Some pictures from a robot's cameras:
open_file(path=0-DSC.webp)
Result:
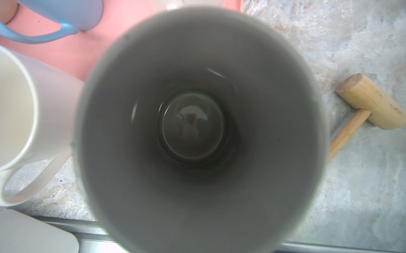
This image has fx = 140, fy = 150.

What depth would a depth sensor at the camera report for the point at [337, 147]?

0.177 meters, roughly.

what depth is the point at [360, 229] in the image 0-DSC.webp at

The camera is 0.192 meters from the point at [360, 229] in the image 0-DSC.webp.

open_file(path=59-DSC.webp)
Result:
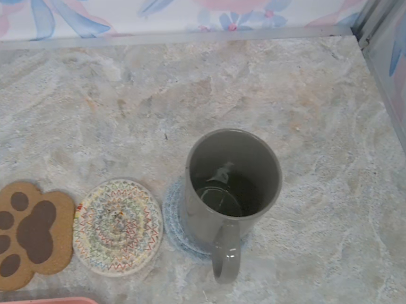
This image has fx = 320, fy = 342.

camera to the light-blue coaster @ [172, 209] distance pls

That's 0.379 meters.

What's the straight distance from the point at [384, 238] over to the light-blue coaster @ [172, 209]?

Roughly 0.252 meters.

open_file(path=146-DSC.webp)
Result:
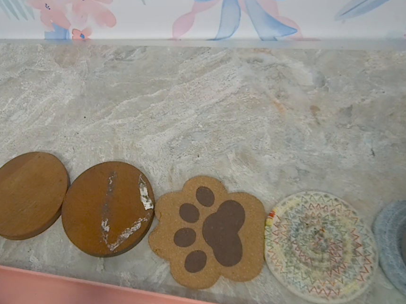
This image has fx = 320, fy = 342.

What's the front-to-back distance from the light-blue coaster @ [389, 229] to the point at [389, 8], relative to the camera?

0.127 meters behind.

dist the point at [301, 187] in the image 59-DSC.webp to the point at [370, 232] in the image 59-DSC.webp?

About 0.090 meters apart.

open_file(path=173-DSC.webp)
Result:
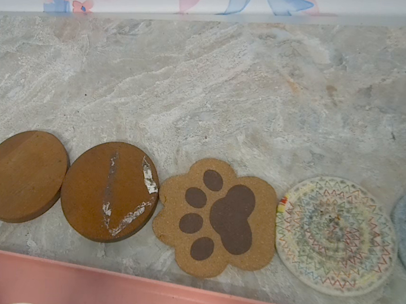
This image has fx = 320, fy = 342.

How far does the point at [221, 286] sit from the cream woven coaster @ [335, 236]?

Approximately 0.117 meters.

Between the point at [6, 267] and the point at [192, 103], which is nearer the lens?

The point at [6, 267] is nearer the lens.

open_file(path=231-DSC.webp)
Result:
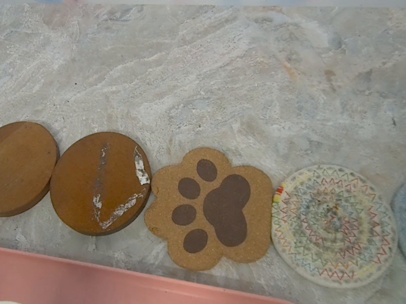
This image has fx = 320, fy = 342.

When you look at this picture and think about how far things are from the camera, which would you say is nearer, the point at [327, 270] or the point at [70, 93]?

That's the point at [327, 270].

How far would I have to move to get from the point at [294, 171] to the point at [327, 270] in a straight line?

That's roughly 0.096 meters.

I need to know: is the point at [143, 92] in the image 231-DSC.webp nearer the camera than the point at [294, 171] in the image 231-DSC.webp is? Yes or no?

no

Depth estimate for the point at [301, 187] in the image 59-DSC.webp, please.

It's roughly 0.421 meters from the lens.

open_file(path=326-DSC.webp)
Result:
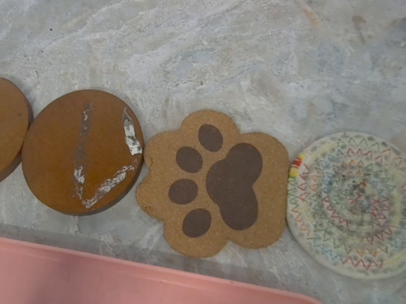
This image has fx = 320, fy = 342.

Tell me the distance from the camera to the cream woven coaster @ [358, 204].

Its depth is about 0.264 meters.

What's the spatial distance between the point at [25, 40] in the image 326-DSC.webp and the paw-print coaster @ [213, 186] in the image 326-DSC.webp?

About 0.251 meters apart.

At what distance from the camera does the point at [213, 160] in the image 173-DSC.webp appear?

Roughly 0.363 meters from the viewpoint.

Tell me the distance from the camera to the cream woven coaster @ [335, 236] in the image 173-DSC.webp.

0.319 meters, roughly.

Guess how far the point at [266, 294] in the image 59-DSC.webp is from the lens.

Depth: 0.352 meters.

